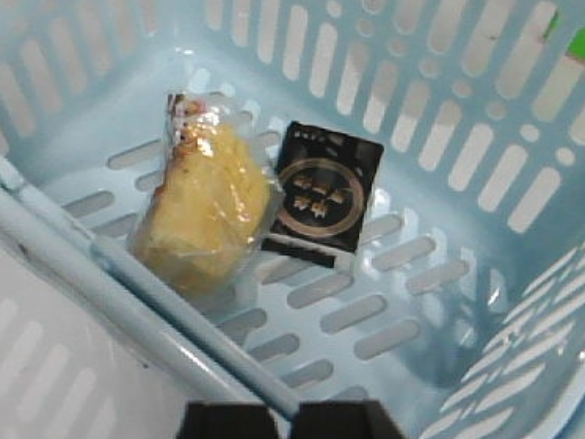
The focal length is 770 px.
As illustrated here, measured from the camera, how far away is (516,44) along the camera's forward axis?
0.34 m

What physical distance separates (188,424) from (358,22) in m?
0.31

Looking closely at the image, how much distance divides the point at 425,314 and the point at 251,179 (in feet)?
0.41

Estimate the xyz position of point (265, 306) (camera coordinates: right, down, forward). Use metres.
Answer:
(-0.014, 0.046, 0.403)

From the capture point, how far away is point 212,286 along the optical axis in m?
0.35

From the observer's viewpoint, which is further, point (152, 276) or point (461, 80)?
point (461, 80)

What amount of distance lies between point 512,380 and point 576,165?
0.13 metres

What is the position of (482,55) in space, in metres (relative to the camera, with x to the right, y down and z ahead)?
(0.084, -0.073, 0.351)

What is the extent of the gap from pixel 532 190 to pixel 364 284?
97 millimetres

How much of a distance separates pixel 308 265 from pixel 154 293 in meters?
0.21

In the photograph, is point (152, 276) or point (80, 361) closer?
point (152, 276)

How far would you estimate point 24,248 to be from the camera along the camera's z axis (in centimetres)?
21.8

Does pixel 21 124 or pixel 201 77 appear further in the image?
pixel 201 77

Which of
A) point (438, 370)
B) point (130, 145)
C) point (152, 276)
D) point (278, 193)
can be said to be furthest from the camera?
point (130, 145)

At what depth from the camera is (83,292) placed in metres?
0.21

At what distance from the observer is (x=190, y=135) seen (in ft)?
1.13

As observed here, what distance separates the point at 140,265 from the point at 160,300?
0.01 m

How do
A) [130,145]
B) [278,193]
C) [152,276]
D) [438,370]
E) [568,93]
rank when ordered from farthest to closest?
1. [130,145]
2. [438,370]
3. [278,193]
4. [568,93]
5. [152,276]

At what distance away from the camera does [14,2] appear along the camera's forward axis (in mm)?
360

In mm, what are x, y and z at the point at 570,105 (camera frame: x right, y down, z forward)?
(118, -48, 338)

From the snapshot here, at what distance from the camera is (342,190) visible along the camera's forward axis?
40.9 centimetres

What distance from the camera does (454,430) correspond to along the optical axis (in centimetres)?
29.5

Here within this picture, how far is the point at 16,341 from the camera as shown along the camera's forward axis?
392mm
